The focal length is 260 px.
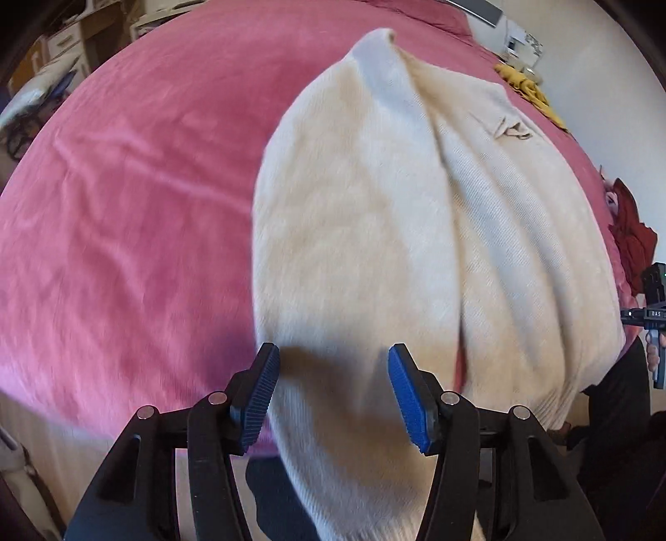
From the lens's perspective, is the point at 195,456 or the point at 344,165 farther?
the point at 344,165

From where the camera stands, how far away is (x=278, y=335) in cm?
12.1

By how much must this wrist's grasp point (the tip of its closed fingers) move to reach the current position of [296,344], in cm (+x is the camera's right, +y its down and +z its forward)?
(-1.6, -0.3, -1.0)

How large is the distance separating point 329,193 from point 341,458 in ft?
0.469

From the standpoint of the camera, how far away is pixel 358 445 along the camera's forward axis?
0.366ft

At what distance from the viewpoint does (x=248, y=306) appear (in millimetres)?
131

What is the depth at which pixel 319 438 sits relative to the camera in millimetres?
109

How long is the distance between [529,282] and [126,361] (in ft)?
0.821

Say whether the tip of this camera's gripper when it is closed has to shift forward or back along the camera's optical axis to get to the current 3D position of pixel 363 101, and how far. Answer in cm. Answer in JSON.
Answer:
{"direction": "forward", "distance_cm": 3.0}

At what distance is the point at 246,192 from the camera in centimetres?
14.6

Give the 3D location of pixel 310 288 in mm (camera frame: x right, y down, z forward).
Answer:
(-10, 5, 126)

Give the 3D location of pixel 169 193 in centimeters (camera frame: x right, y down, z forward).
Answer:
(-10.8, -5.7, 13.9)

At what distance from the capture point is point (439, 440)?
0.060 metres

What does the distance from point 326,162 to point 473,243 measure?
0.339ft

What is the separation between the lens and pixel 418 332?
0.129m

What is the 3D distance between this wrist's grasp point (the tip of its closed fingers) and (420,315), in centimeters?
5.0

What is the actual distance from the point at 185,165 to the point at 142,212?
0.044 metres

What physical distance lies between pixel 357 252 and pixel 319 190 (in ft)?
0.137

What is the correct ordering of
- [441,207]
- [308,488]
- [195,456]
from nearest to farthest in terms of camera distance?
[195,456], [308,488], [441,207]

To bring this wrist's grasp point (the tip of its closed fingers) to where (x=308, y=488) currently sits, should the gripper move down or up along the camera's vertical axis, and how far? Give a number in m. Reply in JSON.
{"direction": "down", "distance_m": 0.071}

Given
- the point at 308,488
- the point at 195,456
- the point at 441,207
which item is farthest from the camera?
the point at 441,207

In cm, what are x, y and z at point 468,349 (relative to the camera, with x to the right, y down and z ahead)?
(8.0, 4.1, 13.1)

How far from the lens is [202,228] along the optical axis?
140 mm

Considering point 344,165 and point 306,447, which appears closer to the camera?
point 306,447

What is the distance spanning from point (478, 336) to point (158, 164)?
243 mm

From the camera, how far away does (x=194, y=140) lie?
0.492ft
